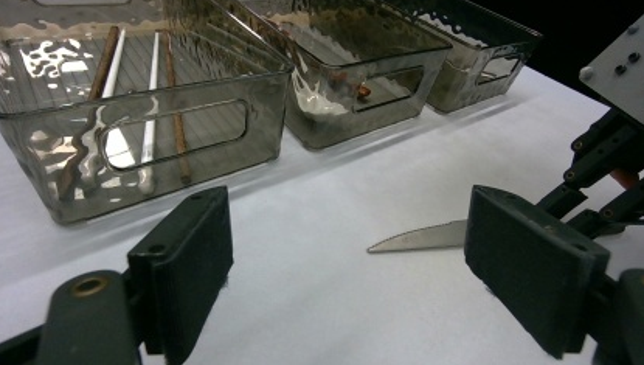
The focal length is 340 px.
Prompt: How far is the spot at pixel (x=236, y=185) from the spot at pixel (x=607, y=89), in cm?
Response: I get 23.1 centimeters.

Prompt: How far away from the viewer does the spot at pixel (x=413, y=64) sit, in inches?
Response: Roughly 11.2 inches from the viewpoint.

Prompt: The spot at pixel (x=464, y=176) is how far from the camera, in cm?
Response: It's 29.8 centimeters away.

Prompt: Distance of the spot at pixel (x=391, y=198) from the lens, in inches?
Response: Close to 10.2 inches.

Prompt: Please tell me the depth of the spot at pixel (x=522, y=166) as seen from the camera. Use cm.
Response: The camera is 32.6 centimeters from the spot at pixel (x=522, y=166).

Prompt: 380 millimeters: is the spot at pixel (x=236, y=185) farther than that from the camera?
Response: No

